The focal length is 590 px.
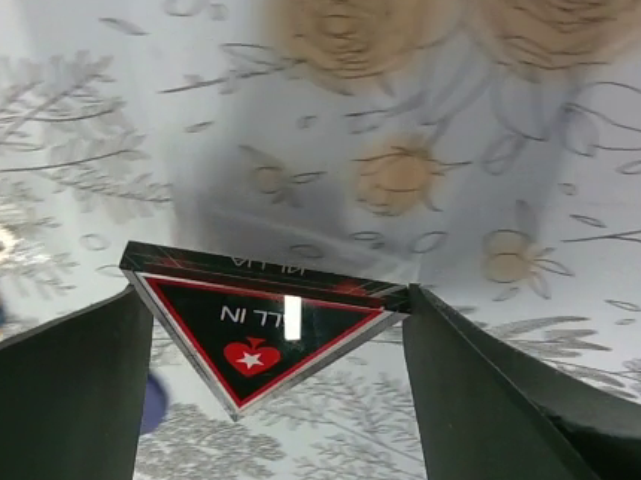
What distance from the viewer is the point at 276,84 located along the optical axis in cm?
12.5

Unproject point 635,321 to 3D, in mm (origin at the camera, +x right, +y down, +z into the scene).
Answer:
(83, 21, 158)

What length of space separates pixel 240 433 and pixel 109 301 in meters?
0.104

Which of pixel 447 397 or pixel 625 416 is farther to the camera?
pixel 447 397

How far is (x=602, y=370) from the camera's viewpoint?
171mm

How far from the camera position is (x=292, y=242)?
152mm

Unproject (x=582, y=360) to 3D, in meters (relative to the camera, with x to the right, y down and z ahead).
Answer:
(0.074, 0.034, 0.169)

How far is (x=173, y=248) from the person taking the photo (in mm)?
142

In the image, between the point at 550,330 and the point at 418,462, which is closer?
the point at 550,330

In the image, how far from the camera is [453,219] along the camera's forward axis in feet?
0.469

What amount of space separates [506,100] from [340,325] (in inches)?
2.52

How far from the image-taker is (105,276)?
167 mm

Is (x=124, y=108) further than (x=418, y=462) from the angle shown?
No

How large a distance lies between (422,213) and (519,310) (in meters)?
0.042

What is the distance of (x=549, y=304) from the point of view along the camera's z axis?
0.157 m

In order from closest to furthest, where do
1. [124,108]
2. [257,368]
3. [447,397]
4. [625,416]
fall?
1. [625,416]
2. [447,397]
3. [124,108]
4. [257,368]

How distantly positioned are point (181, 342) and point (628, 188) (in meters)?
0.113

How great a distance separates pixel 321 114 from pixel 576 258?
73 millimetres

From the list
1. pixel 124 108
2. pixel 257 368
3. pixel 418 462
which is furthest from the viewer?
pixel 418 462

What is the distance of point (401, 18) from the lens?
114 millimetres

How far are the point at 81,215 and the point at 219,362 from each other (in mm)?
54

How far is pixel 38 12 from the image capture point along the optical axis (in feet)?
0.390

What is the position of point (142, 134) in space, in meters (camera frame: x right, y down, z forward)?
(-0.042, -0.025, 0.136)
